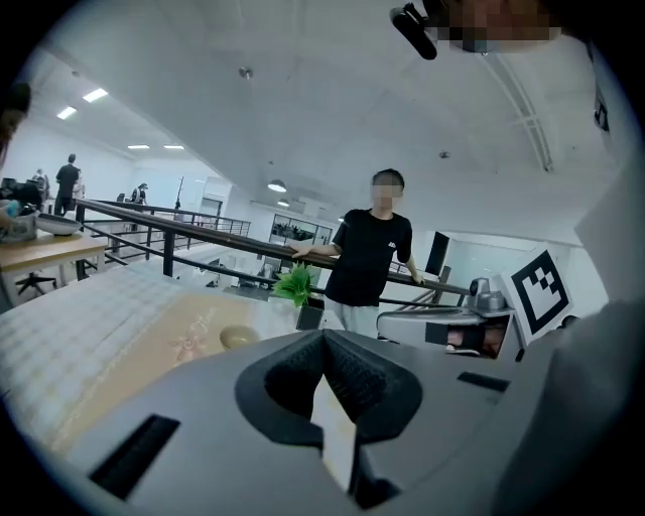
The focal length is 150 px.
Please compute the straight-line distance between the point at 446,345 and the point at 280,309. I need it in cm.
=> The straight-line distance between the point at 446,345 and the point at 280,309 is 68.9cm.
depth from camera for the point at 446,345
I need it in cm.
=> Relative to the camera, the point at 446,345 sits at a depth of 10.3cm.
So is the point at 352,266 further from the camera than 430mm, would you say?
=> yes
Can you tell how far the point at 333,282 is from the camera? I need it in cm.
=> The point at 333,282 has a depth from the camera of 95.5cm.
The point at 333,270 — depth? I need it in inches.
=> Looking through the camera, the point at 333,270 is about 38.9in away.
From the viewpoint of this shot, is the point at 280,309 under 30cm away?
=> no
